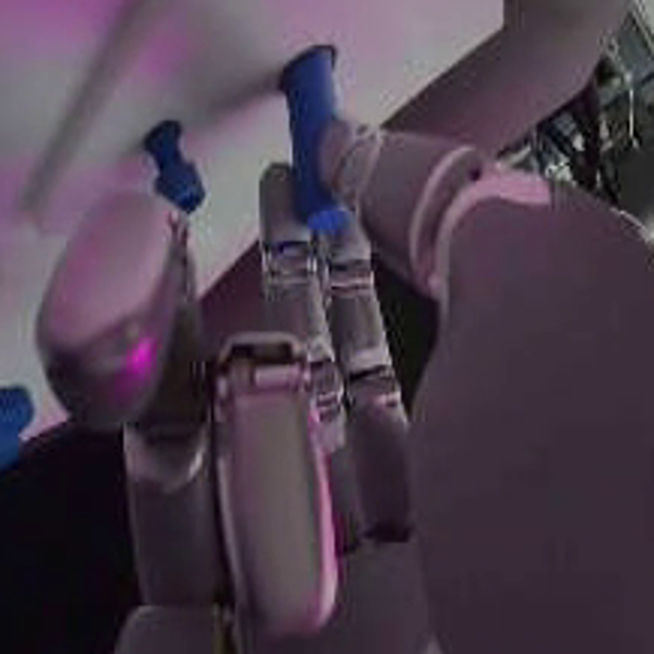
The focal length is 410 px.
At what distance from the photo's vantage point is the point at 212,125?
0.415ft

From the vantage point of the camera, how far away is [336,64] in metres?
0.139

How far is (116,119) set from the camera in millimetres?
99

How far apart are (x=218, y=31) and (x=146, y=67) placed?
0.020 m

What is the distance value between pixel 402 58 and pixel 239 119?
0.080 metres

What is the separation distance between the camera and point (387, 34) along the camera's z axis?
0.141 meters

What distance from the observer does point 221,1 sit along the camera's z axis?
8.7 cm

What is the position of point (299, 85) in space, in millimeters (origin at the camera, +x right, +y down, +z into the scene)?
(-11, -59, 119)

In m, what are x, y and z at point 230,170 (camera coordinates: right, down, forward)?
(-0.041, -0.050, 0.161)

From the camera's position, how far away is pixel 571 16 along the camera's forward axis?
0.222 meters

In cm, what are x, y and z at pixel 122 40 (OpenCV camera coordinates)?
(-4.9, -5.0, 8.0)

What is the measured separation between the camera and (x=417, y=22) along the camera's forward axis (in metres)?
0.144

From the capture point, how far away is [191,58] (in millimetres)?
97

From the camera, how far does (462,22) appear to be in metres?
0.162

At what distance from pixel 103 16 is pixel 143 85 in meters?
0.023

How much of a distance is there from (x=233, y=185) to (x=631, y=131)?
4.735 ft
